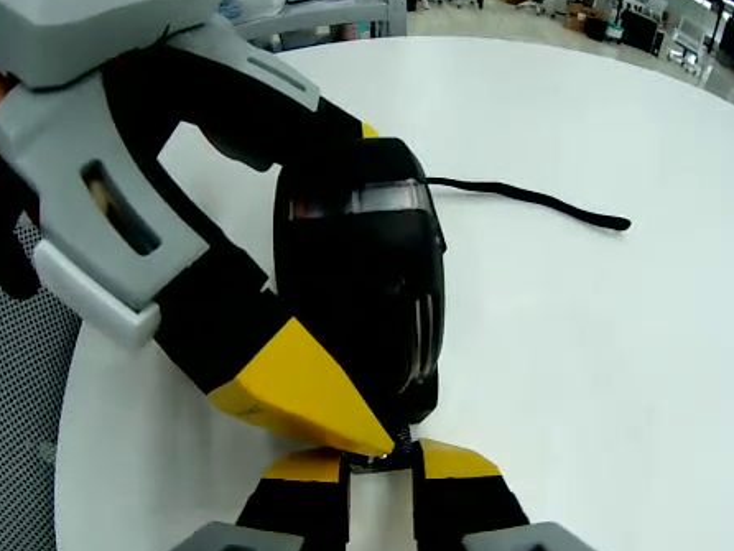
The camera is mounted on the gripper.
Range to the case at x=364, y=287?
It's roughly 8 centimeters from the lens.

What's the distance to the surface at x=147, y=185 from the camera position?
The camera is 7 centimeters from the surface at x=147, y=185.

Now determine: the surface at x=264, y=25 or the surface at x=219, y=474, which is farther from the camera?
The surface at x=264, y=25 sits farther back.

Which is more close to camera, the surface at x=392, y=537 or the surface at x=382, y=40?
The surface at x=392, y=537, it seems.

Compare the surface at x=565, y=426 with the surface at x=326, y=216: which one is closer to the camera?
Closer: the surface at x=326, y=216

